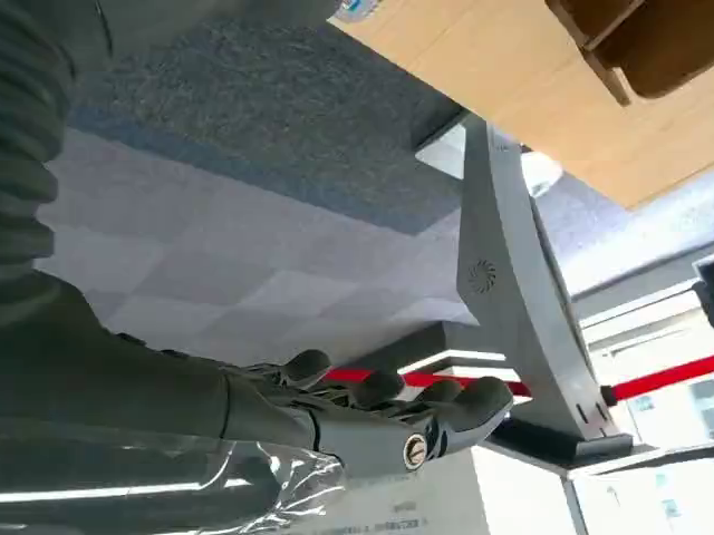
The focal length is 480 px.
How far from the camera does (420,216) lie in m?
2.002

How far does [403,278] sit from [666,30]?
236.2cm

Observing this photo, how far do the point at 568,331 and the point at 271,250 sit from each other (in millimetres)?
1220

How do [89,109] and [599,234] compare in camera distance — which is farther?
[599,234]

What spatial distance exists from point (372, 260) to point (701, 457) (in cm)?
251.3

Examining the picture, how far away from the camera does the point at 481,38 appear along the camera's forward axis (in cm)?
30.1

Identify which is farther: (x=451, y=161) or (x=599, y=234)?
(x=599, y=234)

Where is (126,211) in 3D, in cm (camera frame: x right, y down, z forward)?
(-77.7, -19.1, 166.7)

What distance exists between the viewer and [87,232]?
68.82 inches

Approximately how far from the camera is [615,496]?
124.45 inches

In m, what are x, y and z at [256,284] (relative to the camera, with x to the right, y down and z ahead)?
(-0.477, 0.082, 2.327)

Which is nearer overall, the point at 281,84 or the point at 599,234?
the point at 281,84

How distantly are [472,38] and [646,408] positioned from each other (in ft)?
11.975

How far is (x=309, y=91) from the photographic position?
1308mm

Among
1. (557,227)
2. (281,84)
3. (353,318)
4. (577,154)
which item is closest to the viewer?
(577,154)

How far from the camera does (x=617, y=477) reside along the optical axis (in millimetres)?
3184

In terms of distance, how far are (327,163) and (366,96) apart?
0.991 feet

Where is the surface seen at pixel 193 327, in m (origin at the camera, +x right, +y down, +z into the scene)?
(-0.887, 0.325, 2.670)

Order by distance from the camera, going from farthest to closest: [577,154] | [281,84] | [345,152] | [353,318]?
[353,318] → [345,152] → [281,84] → [577,154]

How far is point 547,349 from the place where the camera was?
1167 millimetres

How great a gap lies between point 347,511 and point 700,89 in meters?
3.499

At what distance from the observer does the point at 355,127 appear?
4.784 feet

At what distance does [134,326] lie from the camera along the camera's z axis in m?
2.533
